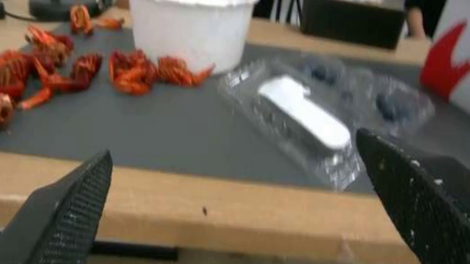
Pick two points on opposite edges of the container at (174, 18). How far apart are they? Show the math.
True size ~ 18.1 cm
Edges: (130, 10), (246, 33)
Apparent size = sqrt((246 - 130)**2 + (33 - 10)**2) = 118 px
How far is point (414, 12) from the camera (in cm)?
170.5
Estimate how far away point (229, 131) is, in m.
0.344
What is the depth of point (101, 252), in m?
1.193
